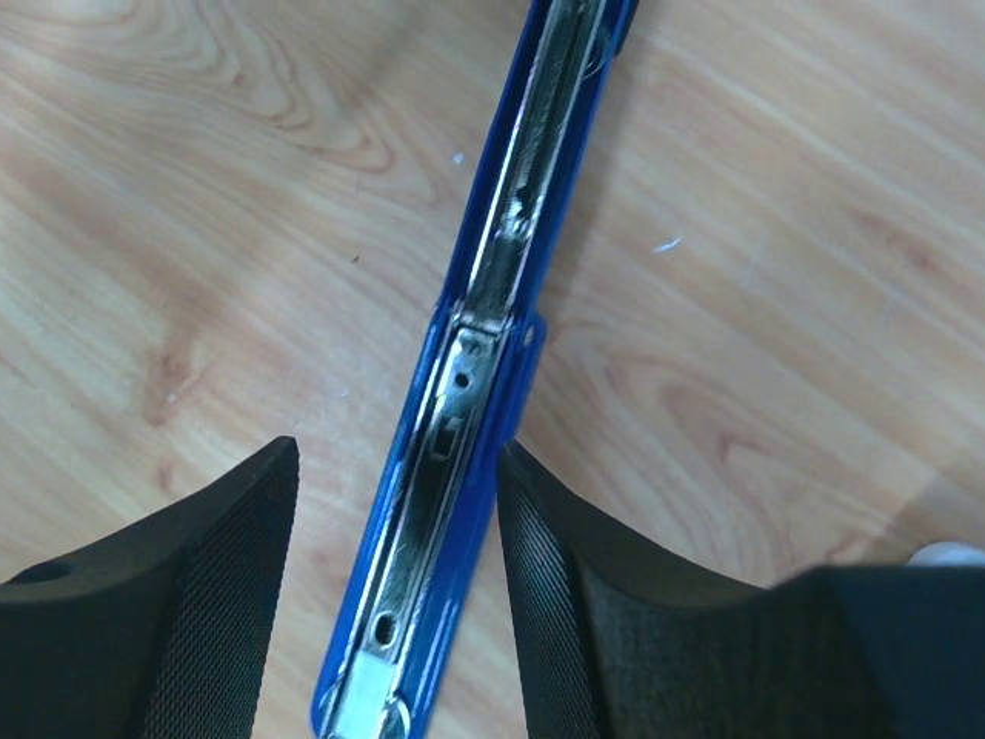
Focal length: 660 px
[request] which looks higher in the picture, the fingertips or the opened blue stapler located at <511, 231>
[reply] The opened blue stapler located at <511, 231>.
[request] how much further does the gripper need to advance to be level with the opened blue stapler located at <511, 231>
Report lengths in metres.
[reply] 0.052 metres.
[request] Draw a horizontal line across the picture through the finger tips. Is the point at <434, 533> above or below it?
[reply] Below.
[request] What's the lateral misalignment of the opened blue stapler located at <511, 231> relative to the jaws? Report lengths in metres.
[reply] Right by 0.028 metres.
